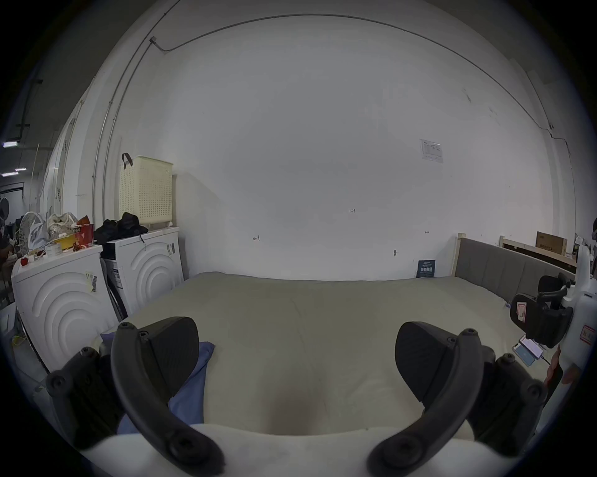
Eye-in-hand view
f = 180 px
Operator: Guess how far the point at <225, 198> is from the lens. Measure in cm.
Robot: 115.3 cm
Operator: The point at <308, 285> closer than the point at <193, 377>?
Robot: no
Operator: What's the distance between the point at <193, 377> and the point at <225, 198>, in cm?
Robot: 108.6 cm
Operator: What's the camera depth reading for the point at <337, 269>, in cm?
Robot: 117.2 cm
